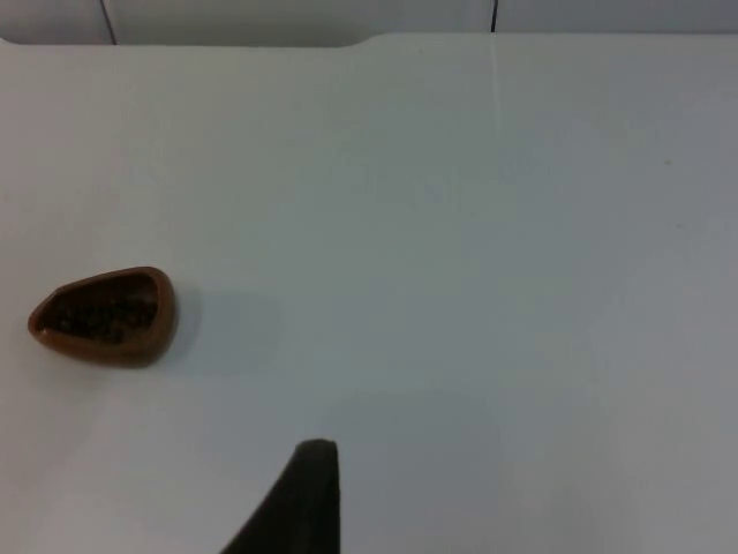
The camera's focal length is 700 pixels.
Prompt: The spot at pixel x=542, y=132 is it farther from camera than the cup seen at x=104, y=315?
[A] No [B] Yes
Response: B

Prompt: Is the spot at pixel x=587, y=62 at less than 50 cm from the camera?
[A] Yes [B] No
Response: B

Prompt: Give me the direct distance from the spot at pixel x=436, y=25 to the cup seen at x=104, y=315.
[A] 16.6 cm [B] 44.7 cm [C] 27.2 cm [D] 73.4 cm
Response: B

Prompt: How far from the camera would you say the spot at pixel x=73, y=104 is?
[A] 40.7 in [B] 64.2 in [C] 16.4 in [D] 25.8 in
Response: D

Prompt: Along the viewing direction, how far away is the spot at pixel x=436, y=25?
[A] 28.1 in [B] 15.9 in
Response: A

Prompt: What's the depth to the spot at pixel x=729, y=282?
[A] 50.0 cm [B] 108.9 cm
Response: A

